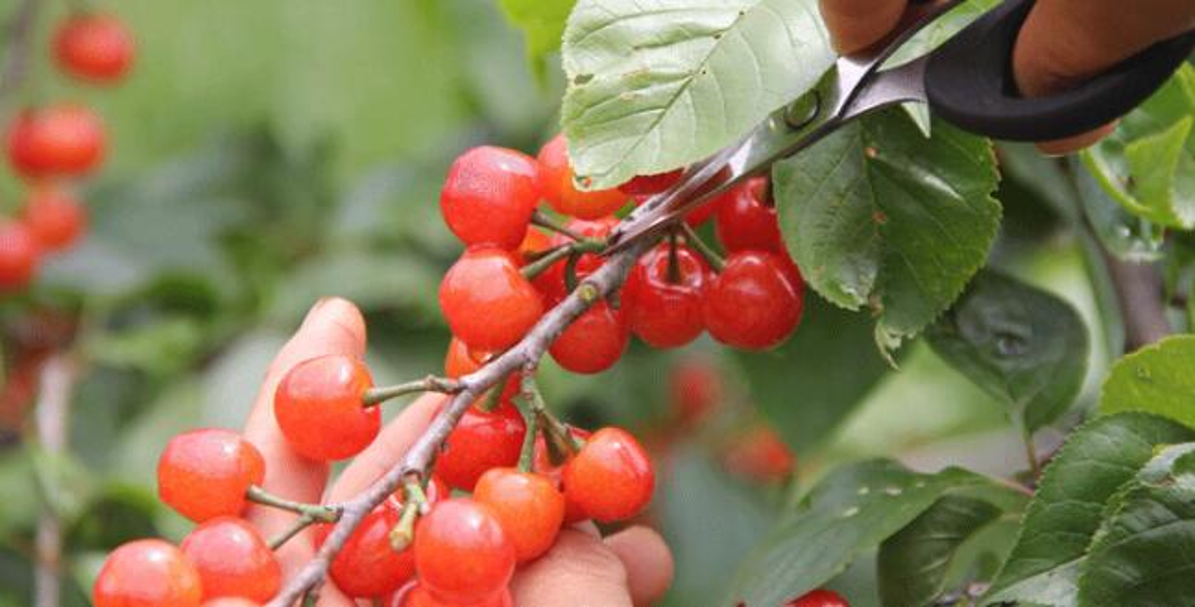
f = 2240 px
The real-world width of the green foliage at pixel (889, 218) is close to four centimetres.
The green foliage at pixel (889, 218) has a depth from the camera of forty-two centimetres.
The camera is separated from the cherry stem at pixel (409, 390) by thirty-eight centimetres.
